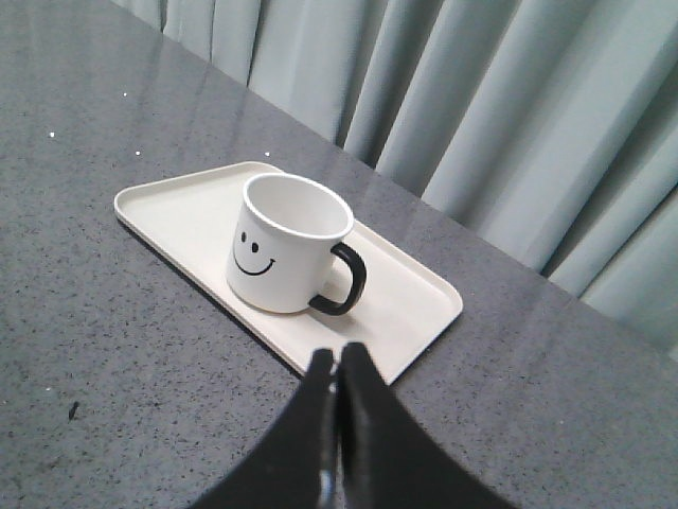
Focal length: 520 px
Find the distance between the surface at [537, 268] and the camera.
approximately 66.6 cm
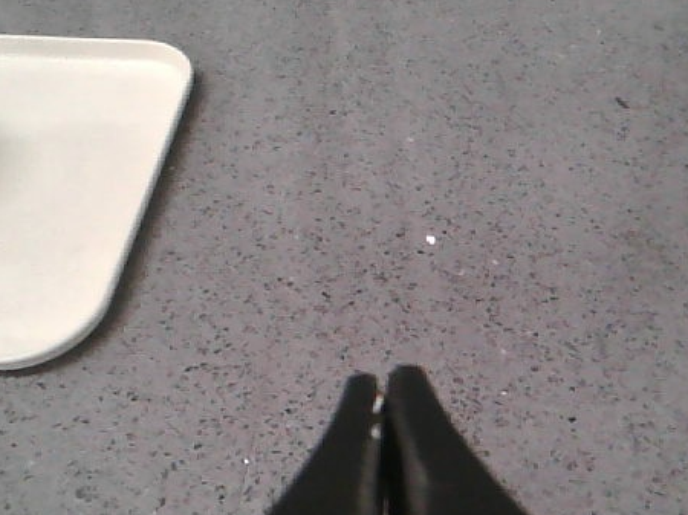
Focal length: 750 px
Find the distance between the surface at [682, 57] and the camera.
approximately 43.8 cm
